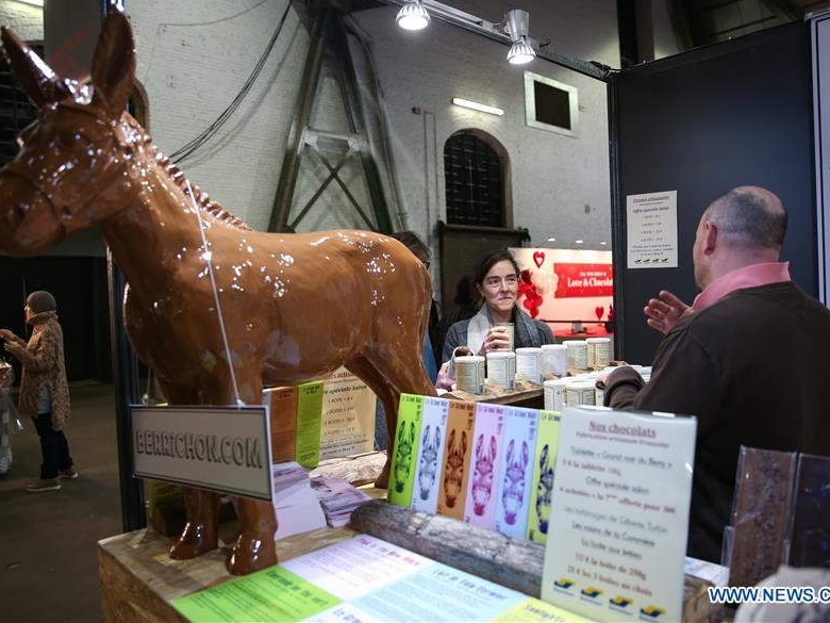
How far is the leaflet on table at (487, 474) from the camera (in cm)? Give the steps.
Edge pixels: (489, 404), (479, 526)
True size: about 21.3 cm
Apparent size = sqrt((489 - 479)^2 + (526 - 404)^2) = 122 px
Focal length: about 590 px
Depth = focal length * true size / apparent size = 590 * 21.3 / 122 = 103.0 cm
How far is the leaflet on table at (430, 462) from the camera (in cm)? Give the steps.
Edge pixels: (437, 397), (423, 512)
True size: about 21.7 cm
Apparent size = sqrt((437 - 423)^2 + (512 - 397)^2) = 116 px
Depth = focal length * true size / apparent size = 590 * 21.7 / 116 = 110.4 cm
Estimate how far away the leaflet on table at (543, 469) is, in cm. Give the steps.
Edge pixels: (550, 411), (536, 542)
True size: about 21.1 cm
Apparent size = sqrt((550 - 536)^2 + (542 - 411)^2) = 132 px
Depth = focal length * true size / apparent size = 590 * 21.1 / 132 = 94.3 cm
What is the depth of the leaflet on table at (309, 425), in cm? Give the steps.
Edge pixels: (311, 382), (309, 469)
True size: about 21.0 cm
Apparent size = sqrt((311 - 309)^2 + (469 - 382)^2) = 87 px
Depth = focal length * true size / apparent size = 590 * 21.0 / 87 = 142.4 cm
